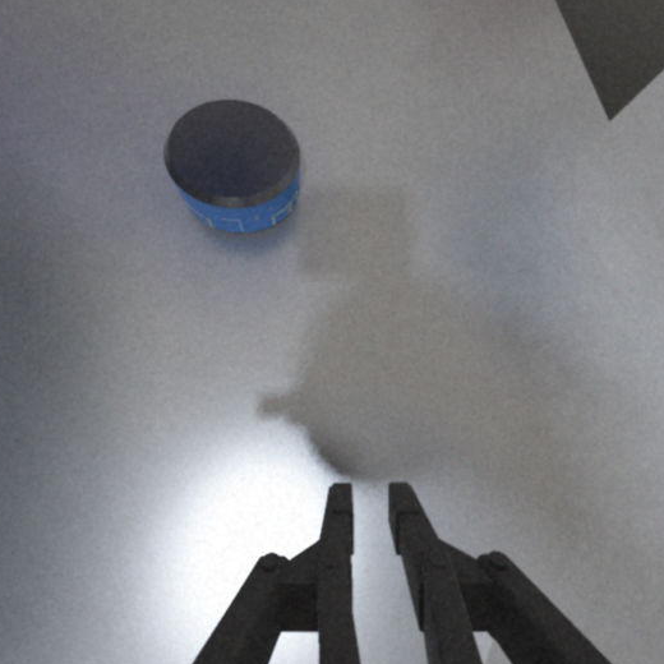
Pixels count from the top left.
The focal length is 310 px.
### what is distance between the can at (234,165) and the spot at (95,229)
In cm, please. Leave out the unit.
10.5

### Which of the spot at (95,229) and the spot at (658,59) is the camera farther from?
spot at (658,59)

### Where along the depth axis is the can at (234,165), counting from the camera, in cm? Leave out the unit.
19.2

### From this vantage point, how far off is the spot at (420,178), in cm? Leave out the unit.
24.8

